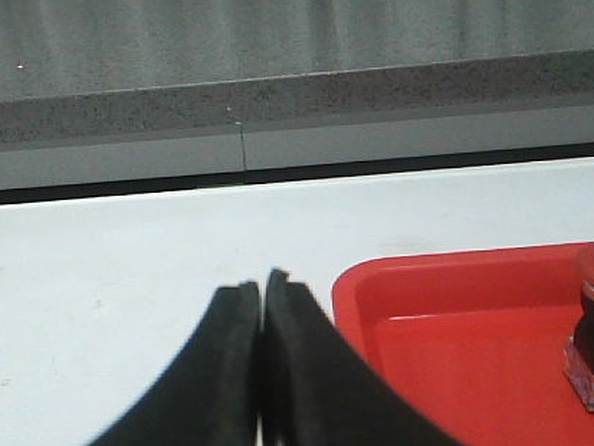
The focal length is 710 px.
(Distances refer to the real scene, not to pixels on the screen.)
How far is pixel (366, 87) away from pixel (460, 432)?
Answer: Roughly 31.2 cm in a straight line.
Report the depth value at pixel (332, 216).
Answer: About 56.6 cm from the camera.
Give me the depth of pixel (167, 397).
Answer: Close to 7.9 cm.
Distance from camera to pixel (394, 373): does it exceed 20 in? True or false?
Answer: False.
